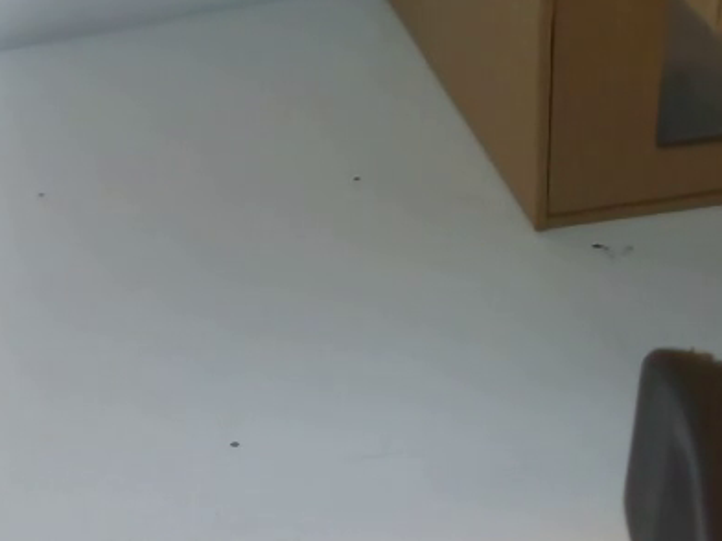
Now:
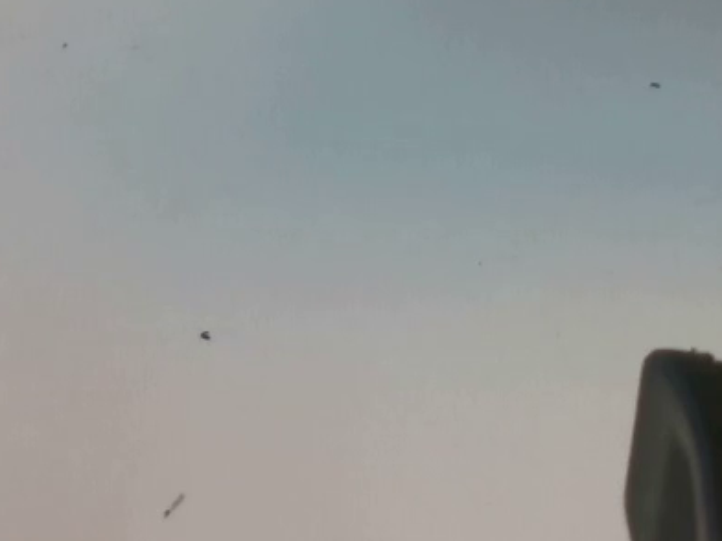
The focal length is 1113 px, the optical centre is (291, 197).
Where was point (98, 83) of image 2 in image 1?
out of view
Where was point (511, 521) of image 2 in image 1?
out of view
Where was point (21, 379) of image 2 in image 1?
out of view
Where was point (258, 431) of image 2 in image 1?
out of view
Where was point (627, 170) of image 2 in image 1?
out of view
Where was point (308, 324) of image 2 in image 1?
out of view
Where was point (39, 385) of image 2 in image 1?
out of view
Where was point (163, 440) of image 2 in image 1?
out of view
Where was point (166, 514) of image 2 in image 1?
out of view
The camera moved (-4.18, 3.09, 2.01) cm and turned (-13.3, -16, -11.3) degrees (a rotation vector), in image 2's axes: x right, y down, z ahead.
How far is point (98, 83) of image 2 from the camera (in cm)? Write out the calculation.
Same point in image 1: out of view, so can't triangulate
Depth by eye: about 33.4 cm
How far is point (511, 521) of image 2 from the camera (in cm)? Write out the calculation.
Same point in image 1: out of view, so can't triangulate
Depth by eye: about 25.0 cm
